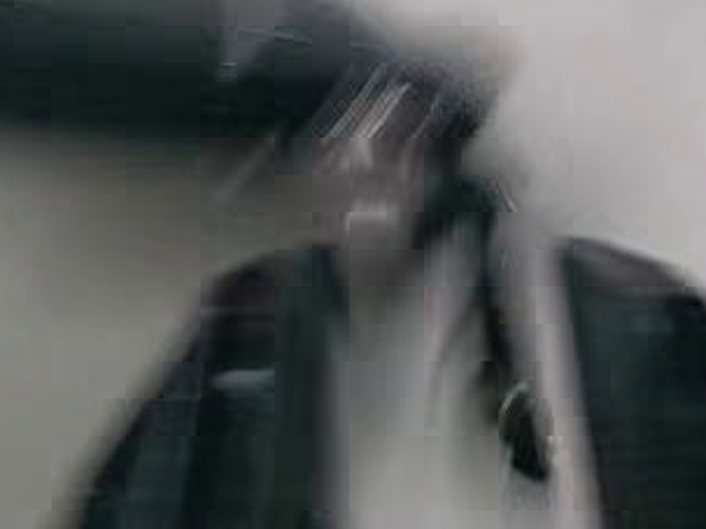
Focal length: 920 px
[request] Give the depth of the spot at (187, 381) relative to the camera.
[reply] About 2.9 inches.
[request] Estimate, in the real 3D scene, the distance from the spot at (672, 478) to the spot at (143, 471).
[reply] About 1.5 inches.
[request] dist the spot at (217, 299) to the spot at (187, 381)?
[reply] About 0.6 inches.
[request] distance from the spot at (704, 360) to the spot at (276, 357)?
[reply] About 1.4 inches.
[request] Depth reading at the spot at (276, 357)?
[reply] About 2.9 inches.
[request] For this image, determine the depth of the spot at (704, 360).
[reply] About 3.1 inches.
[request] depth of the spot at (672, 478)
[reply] About 2.7 inches.
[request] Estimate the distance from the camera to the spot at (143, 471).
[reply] About 2.6 inches.
